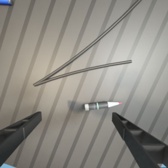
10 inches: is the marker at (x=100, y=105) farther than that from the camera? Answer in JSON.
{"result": false}
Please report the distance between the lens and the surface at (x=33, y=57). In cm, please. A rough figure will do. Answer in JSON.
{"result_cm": 19}
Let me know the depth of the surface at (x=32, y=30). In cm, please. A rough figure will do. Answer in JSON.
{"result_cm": 19}
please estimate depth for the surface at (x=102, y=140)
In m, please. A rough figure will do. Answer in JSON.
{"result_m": 0.21}
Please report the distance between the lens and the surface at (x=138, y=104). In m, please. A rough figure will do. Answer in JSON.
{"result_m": 0.20}
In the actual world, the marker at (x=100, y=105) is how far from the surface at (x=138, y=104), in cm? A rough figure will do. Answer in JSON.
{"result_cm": 10}
